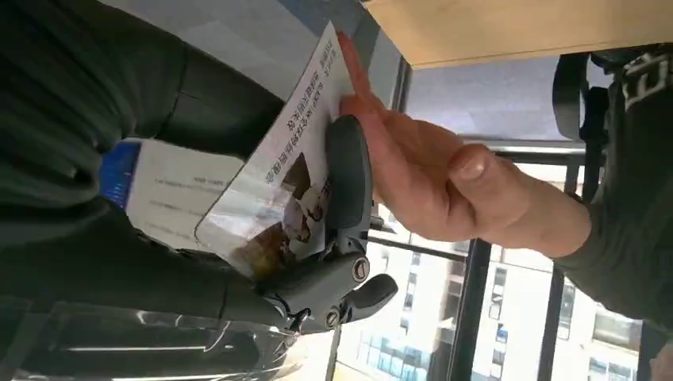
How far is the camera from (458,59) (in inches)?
21.22

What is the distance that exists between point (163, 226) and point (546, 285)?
162.43 inches

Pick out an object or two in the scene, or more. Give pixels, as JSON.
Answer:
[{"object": "printed card", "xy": [278, 175]}]

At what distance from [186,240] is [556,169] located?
381.4 cm

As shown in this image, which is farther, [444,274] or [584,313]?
[444,274]

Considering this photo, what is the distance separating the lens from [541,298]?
9.654 feet

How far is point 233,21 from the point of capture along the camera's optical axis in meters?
1.973

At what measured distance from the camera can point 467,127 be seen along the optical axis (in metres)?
2.937

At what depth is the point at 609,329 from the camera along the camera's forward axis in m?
2.695

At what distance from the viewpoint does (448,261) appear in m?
3.476

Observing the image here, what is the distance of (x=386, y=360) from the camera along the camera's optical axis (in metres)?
3.612

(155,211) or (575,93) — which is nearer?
(575,93)

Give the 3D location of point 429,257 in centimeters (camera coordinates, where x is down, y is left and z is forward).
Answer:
(67.4, -96.6, 358.0)

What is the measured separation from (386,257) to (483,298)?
1083mm

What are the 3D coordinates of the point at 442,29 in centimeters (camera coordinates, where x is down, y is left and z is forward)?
(-22.8, -14.7, 47.7)

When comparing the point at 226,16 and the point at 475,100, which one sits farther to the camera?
the point at 475,100

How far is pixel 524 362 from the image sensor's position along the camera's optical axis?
289.6 cm

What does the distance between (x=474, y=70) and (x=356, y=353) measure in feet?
10.218
